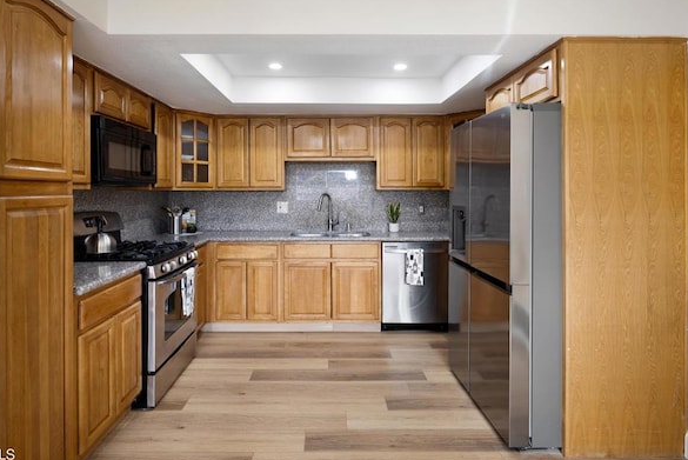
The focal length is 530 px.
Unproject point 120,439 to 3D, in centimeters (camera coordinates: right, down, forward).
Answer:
(-119, 112, 283)

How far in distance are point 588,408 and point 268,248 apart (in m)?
3.10

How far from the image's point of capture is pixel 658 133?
261cm

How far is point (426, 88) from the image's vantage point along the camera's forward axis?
185 inches

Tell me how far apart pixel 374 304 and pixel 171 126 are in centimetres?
251

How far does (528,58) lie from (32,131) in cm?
250

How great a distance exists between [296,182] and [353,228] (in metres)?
0.78

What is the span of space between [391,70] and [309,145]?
1.26 m

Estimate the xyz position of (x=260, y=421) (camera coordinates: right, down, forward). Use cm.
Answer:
(-48, 110, 305)

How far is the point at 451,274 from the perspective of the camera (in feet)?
12.5

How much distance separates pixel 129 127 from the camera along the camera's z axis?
12.3ft

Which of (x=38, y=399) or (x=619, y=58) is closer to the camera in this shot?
(x=38, y=399)

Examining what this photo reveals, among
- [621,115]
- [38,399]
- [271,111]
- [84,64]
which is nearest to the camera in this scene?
[38,399]

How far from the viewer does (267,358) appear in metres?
4.23

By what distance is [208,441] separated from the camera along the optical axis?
110 inches

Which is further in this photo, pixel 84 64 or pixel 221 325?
pixel 221 325

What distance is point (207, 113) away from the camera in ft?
16.9

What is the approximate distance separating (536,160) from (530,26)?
647 mm

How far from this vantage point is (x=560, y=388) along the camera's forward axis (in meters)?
2.67

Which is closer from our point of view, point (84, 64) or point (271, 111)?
point (84, 64)

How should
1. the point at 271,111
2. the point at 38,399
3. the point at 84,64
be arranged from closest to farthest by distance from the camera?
the point at 38,399 → the point at 84,64 → the point at 271,111

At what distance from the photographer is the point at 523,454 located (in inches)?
106

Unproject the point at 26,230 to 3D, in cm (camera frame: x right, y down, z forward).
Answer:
(-118, 0, 196)
